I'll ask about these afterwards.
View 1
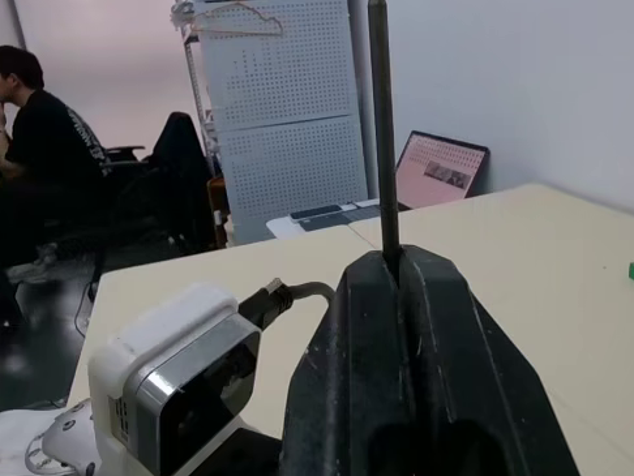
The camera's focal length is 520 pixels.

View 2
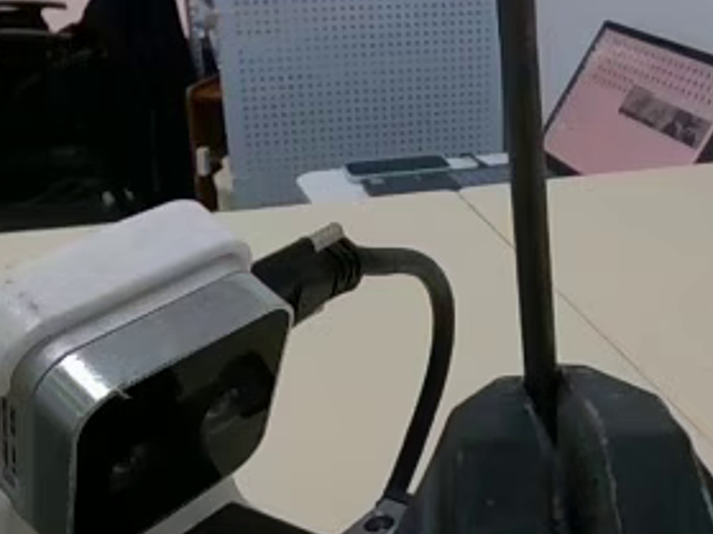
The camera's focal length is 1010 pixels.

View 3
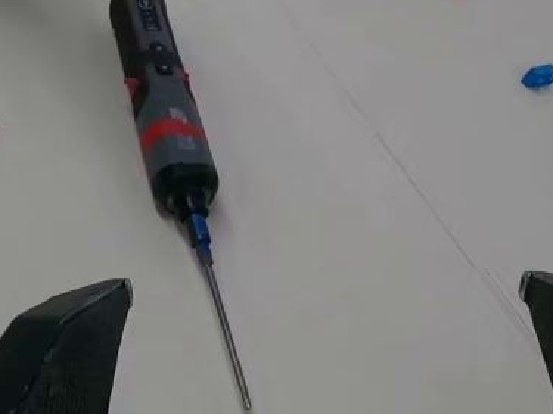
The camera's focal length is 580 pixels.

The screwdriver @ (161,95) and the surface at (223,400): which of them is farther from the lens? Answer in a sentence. It's the screwdriver @ (161,95).
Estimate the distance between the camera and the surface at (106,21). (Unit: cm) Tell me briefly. Around 37.0 cm.
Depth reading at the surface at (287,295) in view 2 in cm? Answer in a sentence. It's roughly 17.8 cm from the lens.
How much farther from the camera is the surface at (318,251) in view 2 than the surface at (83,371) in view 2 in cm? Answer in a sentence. Depth difference is 5.4 cm.
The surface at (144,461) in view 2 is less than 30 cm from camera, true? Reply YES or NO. YES.
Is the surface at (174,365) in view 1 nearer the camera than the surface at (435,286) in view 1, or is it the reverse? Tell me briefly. Closer: the surface at (435,286) in view 1
